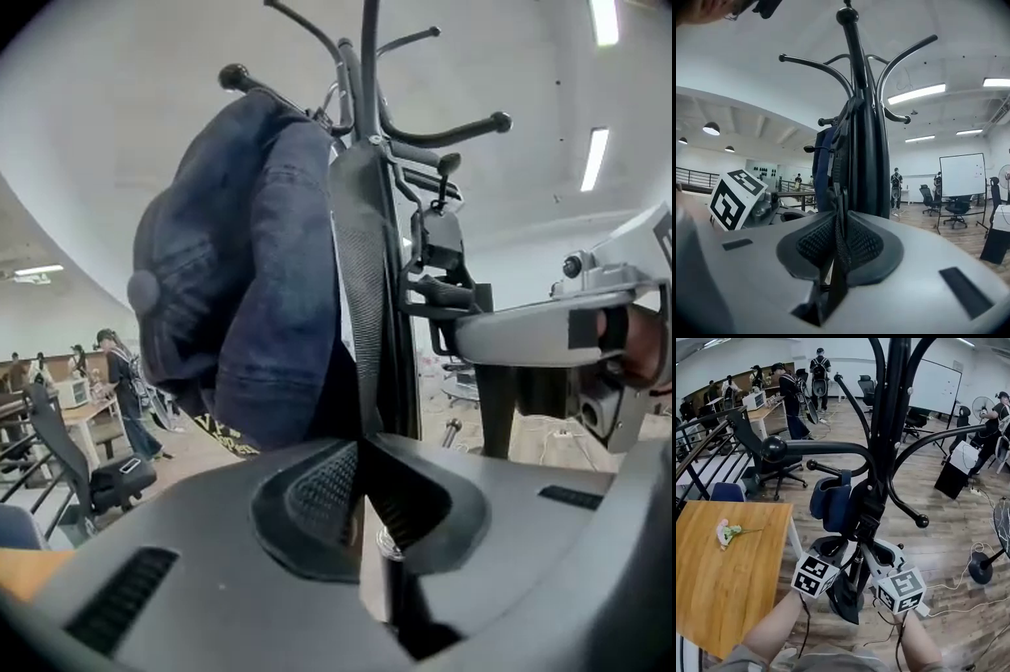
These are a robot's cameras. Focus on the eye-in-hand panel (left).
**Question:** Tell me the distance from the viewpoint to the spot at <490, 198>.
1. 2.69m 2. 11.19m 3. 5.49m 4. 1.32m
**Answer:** 1. 2.69m

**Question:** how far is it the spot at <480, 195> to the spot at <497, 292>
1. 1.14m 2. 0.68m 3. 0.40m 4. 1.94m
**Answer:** 4. 1.94m

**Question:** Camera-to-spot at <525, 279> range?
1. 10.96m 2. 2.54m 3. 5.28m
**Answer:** 2. 2.54m

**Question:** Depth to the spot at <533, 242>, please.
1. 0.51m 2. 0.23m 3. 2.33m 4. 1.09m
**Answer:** 3. 2.33m

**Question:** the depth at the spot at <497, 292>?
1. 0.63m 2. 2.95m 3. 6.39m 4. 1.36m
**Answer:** 2. 2.95m

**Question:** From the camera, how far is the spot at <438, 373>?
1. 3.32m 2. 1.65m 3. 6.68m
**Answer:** 1. 3.32m

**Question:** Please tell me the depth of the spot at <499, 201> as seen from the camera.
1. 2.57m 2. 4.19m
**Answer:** 1. 2.57m

